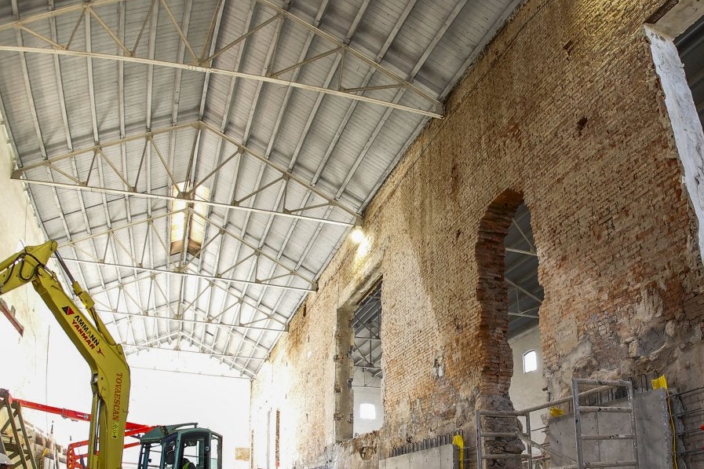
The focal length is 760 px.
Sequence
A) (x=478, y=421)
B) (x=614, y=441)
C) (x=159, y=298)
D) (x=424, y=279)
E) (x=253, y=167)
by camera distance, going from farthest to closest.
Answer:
1. (x=159, y=298)
2. (x=253, y=167)
3. (x=424, y=279)
4. (x=478, y=421)
5. (x=614, y=441)

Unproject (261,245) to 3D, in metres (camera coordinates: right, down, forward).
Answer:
(-2.66, 0.40, 24.01)

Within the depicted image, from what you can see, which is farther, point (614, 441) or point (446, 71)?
point (446, 71)

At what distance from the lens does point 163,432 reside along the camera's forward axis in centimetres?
1100

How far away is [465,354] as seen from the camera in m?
12.7

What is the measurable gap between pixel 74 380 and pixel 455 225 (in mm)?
18779

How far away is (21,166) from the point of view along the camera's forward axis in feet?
61.3

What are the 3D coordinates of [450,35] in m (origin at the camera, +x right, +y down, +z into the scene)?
(1.78, -3.47, 13.77)

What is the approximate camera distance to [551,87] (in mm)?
11081

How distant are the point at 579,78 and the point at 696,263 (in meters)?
3.68

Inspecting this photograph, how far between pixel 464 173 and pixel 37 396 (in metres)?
14.4

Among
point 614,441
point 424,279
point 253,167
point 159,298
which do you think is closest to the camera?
point 614,441

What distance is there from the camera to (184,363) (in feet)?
122

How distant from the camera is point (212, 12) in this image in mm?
16193

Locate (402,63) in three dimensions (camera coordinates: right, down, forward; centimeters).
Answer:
(101, -320, 1483)

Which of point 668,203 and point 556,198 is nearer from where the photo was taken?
point 668,203

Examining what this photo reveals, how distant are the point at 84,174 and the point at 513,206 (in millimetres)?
12390

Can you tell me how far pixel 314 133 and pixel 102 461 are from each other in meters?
9.37

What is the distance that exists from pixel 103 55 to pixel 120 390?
5.66 m

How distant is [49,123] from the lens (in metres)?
18.2

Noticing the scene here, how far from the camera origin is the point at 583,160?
10010mm

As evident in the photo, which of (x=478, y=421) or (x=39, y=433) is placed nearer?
(x=478, y=421)

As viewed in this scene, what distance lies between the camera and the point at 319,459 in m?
21.5
